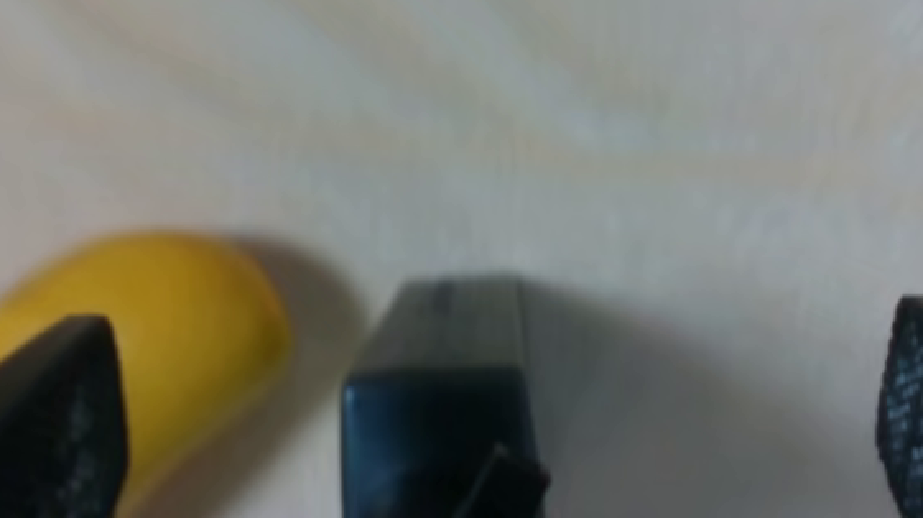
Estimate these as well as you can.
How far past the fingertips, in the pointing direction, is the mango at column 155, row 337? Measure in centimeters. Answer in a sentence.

The fingertips would draw level with the mango at column 155, row 337 after a forward move of 10.4 centimeters.

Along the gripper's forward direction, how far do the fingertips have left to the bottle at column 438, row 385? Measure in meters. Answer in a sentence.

The bottle at column 438, row 385 lies ahead of the gripper tips, along the gripper axis, by 0.033 meters.

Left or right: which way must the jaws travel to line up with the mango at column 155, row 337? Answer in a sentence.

From the hand's current position, the mango at column 155, row 337 is to the left.

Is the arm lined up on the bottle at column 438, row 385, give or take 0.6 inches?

no

